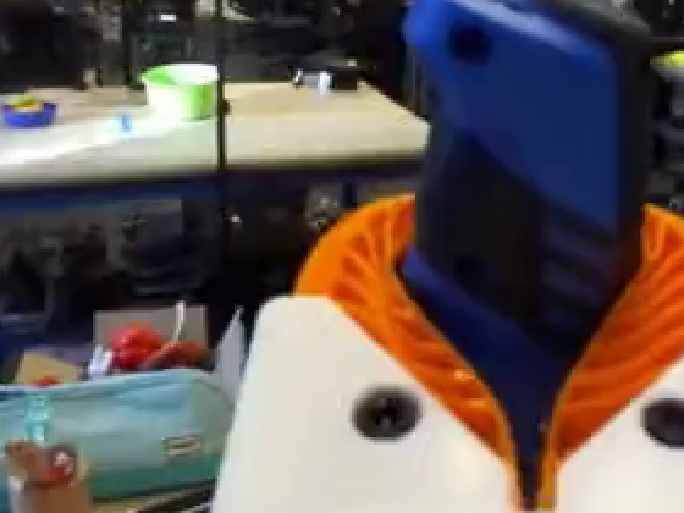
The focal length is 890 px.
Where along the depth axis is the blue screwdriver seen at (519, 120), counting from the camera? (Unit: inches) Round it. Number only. 6
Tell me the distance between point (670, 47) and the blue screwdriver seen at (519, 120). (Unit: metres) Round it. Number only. 4.61
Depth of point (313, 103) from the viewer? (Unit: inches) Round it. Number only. 109
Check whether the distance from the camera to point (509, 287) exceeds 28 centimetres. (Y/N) N
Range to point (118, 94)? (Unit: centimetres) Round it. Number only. 278
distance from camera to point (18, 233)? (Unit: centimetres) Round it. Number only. 250
